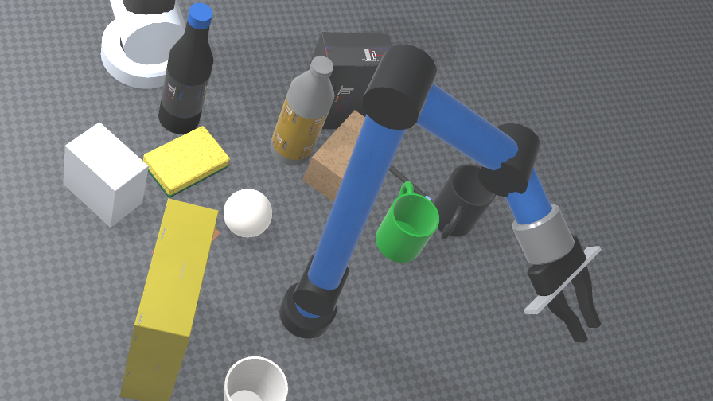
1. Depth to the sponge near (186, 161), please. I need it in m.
about 1.40 metres
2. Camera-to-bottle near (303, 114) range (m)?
about 1.37 metres
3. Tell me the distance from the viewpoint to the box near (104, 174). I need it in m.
about 1.27 metres
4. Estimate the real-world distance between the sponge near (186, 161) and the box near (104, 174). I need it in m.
about 0.15 metres
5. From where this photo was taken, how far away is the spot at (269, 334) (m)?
about 1.32 metres
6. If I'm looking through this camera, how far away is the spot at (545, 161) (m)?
about 1.61 metres
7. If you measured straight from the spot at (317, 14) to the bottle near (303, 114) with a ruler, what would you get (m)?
about 0.33 metres
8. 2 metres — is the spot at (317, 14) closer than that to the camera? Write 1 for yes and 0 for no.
1
